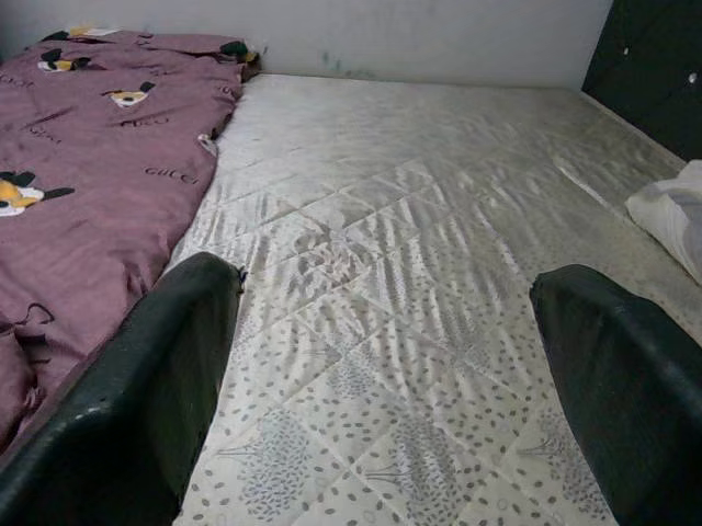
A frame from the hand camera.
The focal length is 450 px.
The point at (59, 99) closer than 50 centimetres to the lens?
no
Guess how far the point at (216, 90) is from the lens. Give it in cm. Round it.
about 114 centimetres
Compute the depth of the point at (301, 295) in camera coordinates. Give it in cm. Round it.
about 62 centimetres
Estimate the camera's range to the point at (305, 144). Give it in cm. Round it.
about 102 centimetres
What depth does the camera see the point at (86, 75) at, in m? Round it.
about 1.16 metres
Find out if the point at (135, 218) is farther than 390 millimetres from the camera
yes
